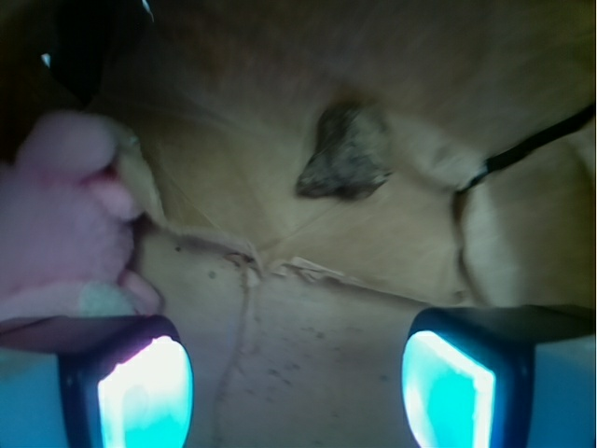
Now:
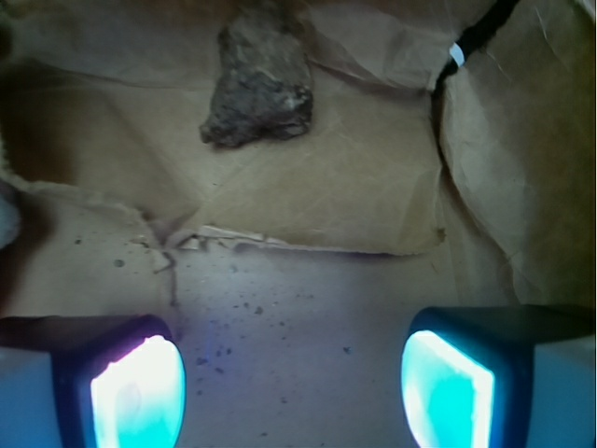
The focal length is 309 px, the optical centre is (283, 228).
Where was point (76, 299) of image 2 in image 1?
[164, 301]
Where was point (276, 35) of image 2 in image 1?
[380, 130]
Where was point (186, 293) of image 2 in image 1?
[264, 311]
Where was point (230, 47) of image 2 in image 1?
[351, 130]
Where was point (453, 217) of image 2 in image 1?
[462, 284]
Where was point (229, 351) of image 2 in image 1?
[295, 366]
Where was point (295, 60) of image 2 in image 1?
[388, 150]
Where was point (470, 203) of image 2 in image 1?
[475, 275]
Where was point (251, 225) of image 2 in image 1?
[331, 263]
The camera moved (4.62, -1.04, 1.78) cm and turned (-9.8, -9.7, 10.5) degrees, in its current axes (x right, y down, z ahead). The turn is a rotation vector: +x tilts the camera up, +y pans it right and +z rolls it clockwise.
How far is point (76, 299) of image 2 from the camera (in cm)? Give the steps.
Same point in image 1: (164, 301)
Lens distortion: too large to triangulate
Estimated depth: about 9.2 cm
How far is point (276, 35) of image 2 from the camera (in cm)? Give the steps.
Same point in image 1: (380, 130)
Lens distortion: small
With the camera's turn undone = (380, 130) rotated by (9.8, 9.7, -10.5) degrees = (424, 34)
Disparity in x = 424 - 276 = 148 px
Pixels from centre = 424 - 283 = 141 px
Depth = (focal length * move right - pixels from centre * move ahead) / disparity = (309 * 4.62 - 141 * 1.78) / 148 = (1427.58 - 250.98) / 148 = 1176.6 / 148 = 7.9 cm
